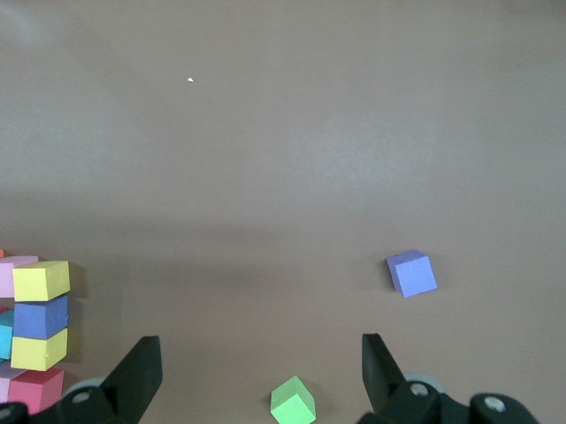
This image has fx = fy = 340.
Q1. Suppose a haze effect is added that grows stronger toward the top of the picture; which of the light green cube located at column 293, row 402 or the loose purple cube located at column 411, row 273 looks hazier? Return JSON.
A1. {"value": "the loose purple cube"}

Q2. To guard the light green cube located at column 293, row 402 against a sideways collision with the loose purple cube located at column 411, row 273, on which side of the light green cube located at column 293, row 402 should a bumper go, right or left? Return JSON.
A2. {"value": "right"}

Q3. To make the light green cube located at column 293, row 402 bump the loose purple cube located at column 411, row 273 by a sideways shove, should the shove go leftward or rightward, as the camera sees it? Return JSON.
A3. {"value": "rightward"}

